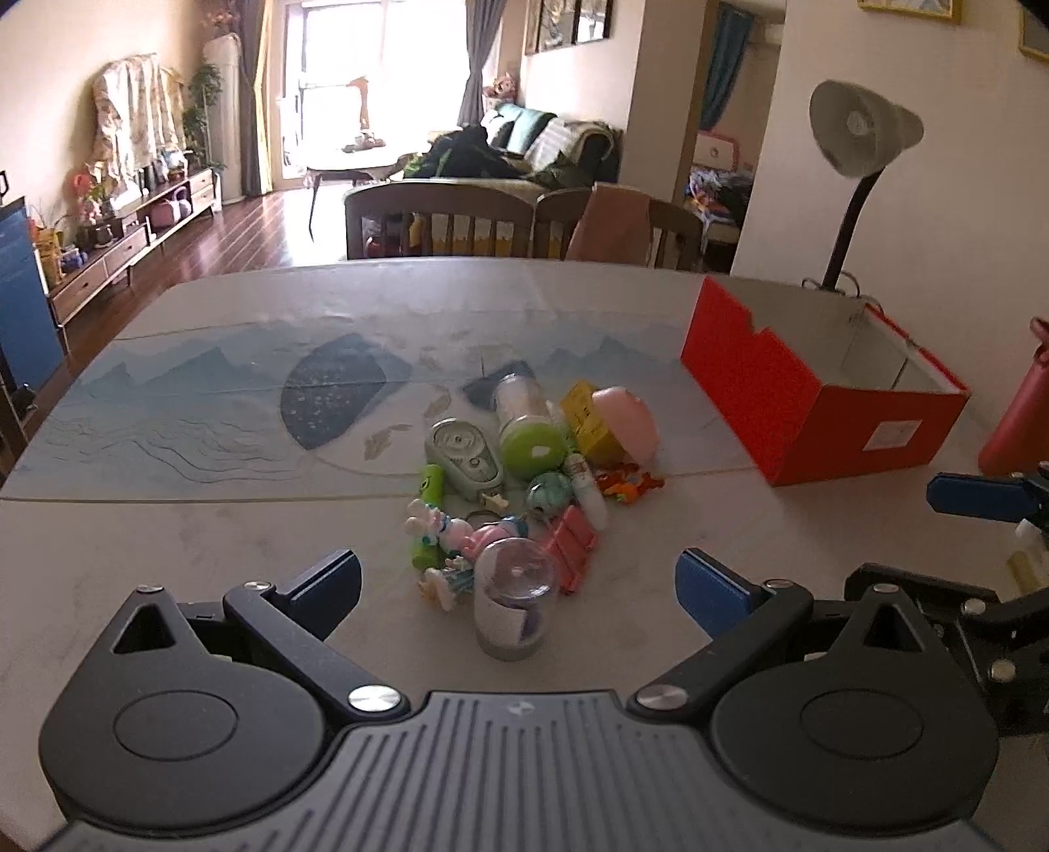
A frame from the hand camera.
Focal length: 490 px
From the camera's view, to reach the pink heart-shaped case at (627, 423), which way must the rabbit figurine travel horizontally?
Options: right | left
right
If the robot picked up the yellow box at (584, 420), would it need to carry it left or right to reach the grey desk lamp?
Options: right | left
right
To put the green-capped jar where the grey desk lamp is, should it go right or left in the photo?
Options: right | left
right
